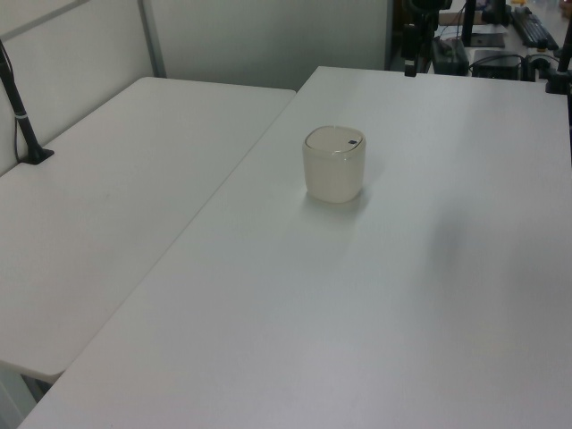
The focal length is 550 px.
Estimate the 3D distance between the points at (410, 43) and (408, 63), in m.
0.047
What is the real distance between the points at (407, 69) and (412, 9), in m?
0.104
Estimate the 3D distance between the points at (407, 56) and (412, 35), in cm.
3.9
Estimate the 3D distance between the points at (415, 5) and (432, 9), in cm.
3.0
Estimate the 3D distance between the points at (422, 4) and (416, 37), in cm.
5.5
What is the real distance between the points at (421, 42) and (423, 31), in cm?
2.0
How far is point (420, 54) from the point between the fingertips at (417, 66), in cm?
4.5
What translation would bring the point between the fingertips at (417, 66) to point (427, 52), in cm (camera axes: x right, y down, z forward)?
2.4, -3.3, 2.0
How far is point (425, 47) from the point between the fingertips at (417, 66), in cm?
4.8
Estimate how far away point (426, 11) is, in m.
0.949
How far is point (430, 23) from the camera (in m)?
0.977
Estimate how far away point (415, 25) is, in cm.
94.3
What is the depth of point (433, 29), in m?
1.023
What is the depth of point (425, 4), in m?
0.941
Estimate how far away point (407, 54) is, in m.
0.971
